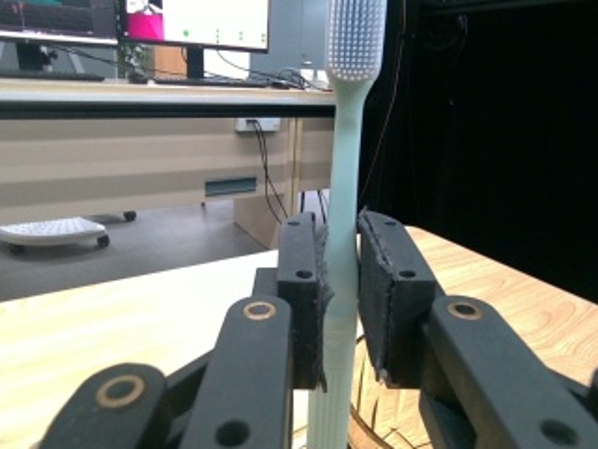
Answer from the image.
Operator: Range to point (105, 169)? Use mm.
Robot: Roughly 1325 mm.
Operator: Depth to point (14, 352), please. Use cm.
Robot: 29.4 cm or so.
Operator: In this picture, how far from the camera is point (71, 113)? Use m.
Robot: 0.971 m.
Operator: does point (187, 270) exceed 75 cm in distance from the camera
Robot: No.
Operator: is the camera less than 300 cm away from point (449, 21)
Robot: Yes.
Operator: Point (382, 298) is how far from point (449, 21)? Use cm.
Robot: Close to 147.4 cm.
